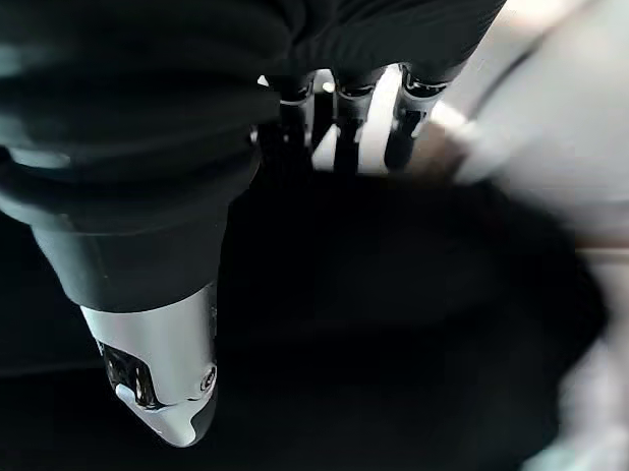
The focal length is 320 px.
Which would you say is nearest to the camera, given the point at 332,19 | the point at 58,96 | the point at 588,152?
the point at 58,96

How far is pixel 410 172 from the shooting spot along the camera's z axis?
0.498 feet

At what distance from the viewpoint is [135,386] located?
2.43 inches

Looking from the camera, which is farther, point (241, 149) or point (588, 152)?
point (588, 152)

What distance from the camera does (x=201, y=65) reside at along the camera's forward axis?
42 millimetres

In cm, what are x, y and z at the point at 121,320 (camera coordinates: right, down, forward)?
(-3.5, 1.6, 5.7)

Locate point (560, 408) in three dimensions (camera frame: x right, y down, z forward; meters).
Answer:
(0.110, 0.077, 0.144)

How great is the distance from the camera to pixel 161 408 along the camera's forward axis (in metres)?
0.07

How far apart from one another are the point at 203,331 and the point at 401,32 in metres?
0.07

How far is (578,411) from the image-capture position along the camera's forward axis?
0.607 ft

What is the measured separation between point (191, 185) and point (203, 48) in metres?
0.02

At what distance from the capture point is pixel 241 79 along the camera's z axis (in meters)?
0.05

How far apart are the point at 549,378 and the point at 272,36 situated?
0.16 metres

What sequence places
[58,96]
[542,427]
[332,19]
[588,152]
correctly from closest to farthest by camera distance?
1. [58,96]
2. [332,19]
3. [542,427]
4. [588,152]

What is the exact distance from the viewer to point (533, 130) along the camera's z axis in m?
0.21

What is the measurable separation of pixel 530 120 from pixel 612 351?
0.15m

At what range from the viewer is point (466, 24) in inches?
2.64

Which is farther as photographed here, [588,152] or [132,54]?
[588,152]

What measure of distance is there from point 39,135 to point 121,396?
5.3cm

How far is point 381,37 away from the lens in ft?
0.23

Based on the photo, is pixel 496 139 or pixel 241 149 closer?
pixel 241 149

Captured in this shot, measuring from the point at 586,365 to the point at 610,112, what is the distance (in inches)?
5.73

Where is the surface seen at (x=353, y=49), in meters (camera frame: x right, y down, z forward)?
(0.009, -0.040, 0.073)
